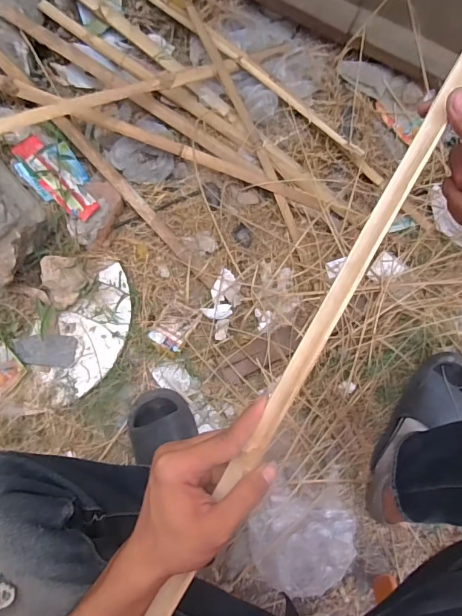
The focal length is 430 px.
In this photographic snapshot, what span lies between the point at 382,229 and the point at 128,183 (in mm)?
691

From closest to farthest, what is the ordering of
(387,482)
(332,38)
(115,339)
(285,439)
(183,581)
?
(183,581)
(387,482)
(285,439)
(115,339)
(332,38)

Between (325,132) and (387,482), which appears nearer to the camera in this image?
(387,482)

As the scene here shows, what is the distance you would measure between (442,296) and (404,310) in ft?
0.258

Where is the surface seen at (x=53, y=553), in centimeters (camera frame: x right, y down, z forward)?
(-14.3, 20.1, 34.2)

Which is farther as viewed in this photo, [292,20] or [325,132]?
[292,20]

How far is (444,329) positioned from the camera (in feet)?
2.546

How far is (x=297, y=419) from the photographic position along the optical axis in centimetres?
76.3

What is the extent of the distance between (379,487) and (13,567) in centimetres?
55.8

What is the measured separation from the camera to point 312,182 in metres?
0.876

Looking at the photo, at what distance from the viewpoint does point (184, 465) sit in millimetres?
301

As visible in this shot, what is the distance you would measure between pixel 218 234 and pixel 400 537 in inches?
26.75

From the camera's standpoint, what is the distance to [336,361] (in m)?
0.785

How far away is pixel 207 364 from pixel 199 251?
229 mm

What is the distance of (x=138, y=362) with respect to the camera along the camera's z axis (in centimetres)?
83.5

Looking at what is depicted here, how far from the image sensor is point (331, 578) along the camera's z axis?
66.2 cm

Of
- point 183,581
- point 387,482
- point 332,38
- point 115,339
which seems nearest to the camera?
point 183,581

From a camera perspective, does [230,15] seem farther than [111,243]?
Yes

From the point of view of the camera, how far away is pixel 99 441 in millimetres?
803

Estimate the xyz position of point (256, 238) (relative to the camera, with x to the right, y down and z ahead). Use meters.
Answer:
(0.056, -0.135, 0.885)

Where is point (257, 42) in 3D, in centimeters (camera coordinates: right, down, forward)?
(6.2, -54.9, 97.0)

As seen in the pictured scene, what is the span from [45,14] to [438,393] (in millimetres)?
1087

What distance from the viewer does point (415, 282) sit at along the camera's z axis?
82.4 centimetres
